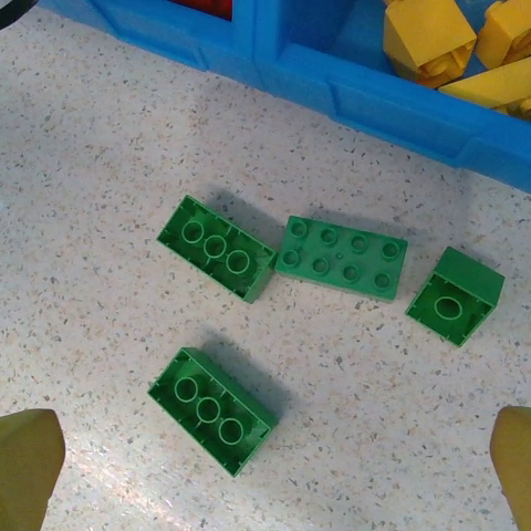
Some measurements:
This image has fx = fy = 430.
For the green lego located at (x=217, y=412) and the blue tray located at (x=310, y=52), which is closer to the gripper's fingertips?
The green lego
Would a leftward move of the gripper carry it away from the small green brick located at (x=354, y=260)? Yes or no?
Yes
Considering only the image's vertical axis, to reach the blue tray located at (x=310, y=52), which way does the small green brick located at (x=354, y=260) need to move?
Up
